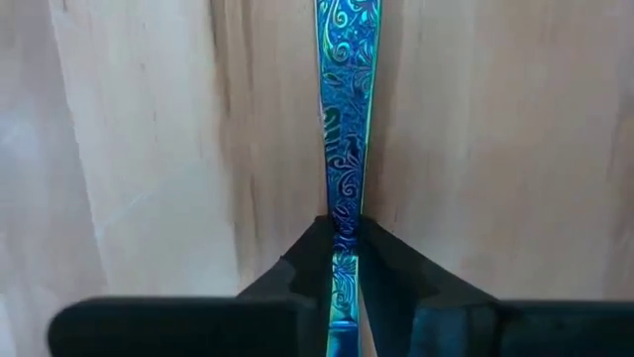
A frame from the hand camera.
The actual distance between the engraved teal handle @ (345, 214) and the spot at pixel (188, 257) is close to 5.9 centimetres.
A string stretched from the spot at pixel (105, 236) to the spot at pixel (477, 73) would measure 13.7 centimetres.
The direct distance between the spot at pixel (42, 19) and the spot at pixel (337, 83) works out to 9.5 centimetres.
